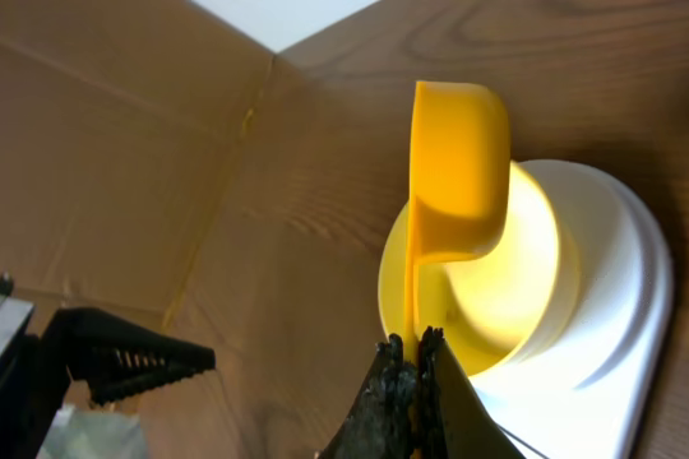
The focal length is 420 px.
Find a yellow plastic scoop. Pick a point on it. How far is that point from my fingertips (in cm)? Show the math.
Where the fingertips would meet: pixel (401, 379), depth ≈ 9.5 cm
Yellow plastic scoop: pixel (461, 131), depth ≈ 10.0 cm
Ahead = object depth - fingertip depth = 10.0 - 9.5 = 0.5 cm
Right of the fingertips ≈ 1.5 cm
Down from the fingertips ≈ -5.8 cm
Straight-line distance = √(ahead² + right² + down²) = √(0.5² + 1.5² + (-5.8)²) = 6.0 cm
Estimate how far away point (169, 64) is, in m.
0.790
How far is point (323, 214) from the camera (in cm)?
51.3
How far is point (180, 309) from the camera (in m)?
0.835
